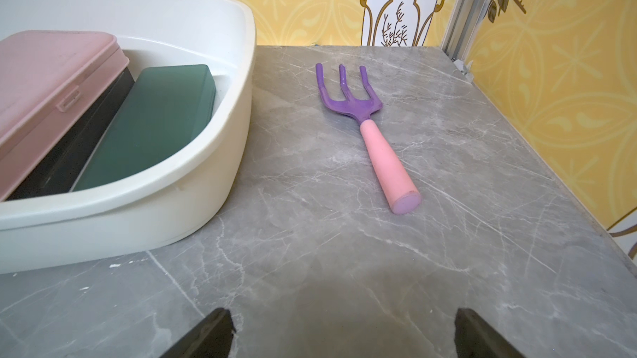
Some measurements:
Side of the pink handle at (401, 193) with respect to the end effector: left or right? right
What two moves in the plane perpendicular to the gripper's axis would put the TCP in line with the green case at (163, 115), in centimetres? left: 16.0 and up: 4.4
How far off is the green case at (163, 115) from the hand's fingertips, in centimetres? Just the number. 22.8
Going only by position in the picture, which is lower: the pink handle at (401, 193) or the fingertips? the fingertips
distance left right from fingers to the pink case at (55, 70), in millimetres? left: 235
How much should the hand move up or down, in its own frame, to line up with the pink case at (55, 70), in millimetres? up: 79
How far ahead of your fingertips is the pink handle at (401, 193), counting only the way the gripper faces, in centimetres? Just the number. 10.6
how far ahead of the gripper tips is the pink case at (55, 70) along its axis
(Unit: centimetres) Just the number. 15.1
